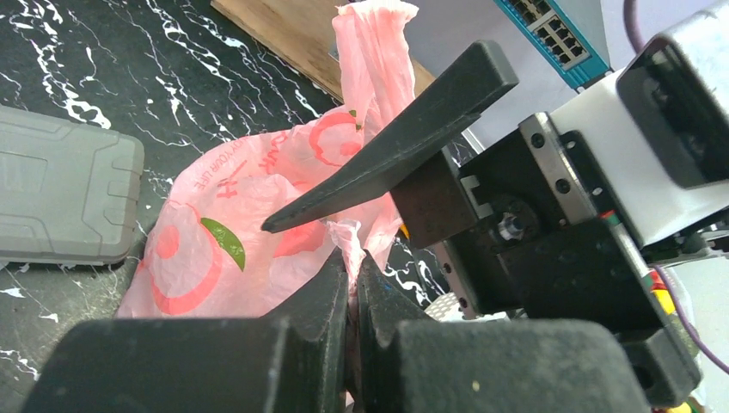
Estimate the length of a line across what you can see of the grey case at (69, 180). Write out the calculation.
Real size ≈ 12.0 cm
Opposite edges: (67, 262), (72, 123)
Size in pixels = sqrt((72 - 67)^2 + (262 - 123)^2) = 139 px
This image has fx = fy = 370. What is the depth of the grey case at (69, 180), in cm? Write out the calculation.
Distance = focal length * real size / size in pixels = 370 * 12.0 / 139 = 31.9 cm
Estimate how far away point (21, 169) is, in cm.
28.7
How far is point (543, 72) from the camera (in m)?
0.710
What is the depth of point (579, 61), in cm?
41.4
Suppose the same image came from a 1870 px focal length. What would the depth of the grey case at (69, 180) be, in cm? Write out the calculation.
Distance = focal length * real size / size in pixels = 1870 * 12.0 / 139 = 161.4 cm
